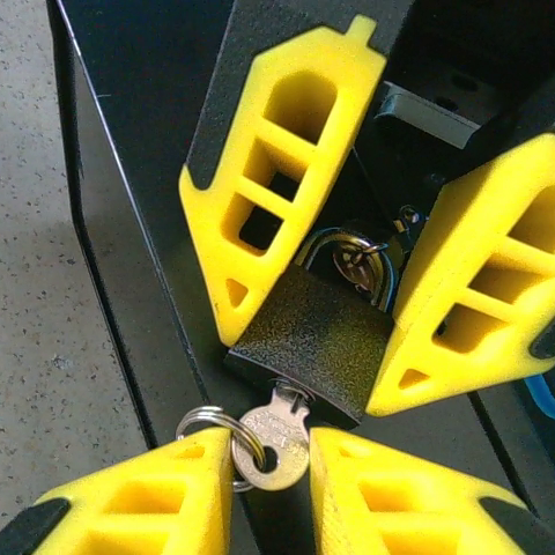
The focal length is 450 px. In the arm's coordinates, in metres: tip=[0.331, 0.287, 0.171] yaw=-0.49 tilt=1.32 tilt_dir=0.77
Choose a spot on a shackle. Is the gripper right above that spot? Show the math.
Shackle: pixel (355, 257)
Where the gripper would land: (270, 450)
Gap right in the image ≈ 0.004 m
Gap up in the image ≈ 0.042 m
Image right, in the arm's axes = (cos(yaw), sin(yaw)) = (cos(-0.49), sin(-0.49)) = (0.882, -0.471)
Image up, in the arm's axes = (-sin(yaw), cos(yaw)) = (0.471, 0.882)
Move = gap right × image right + gap up × image up = 0.004 × (0.882, -0.471) + 0.042 × (0.471, 0.882) = (0.023, 0.035) m
Goal = tip + move = (0.331, 0.287) + (0.023, 0.035) = (0.354, 0.322) m
Length of the move = √(0.023² + 0.035²) = 0.042 m
Lined up (within 0.02 m)? 0.042 ≥ 0.02, so no
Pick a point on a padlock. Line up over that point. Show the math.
Padlock: pixel (316, 335)
Where the gripper would land: (270, 450)
Gap right in the image ≈ -0.004 m
Gap up in the image ≈ 0.020 m
Image right, in the arm's axes = (cos(yaw), sin(yaw)) = (cos(-0.49), sin(-0.49)) = (0.882, -0.471)
Image up, in the arm's axes = (-sin(yaw), cos(yaw)) = (0.471, 0.882)
Move = gap right × image right + gap up × image up = -0.004 × (0.882, -0.471) + 0.020 × (0.471, 0.882) = (0.006, 0.020) m
Goal = tip + move = (0.331, 0.287) + (0.006, 0.020) = (0.337, 0.307) m
Length of the move = √(0.006² + 0.020²) = 0.021 m
Already lined up (within 0.02 m)? 0.021 ≥ 0.02, so no
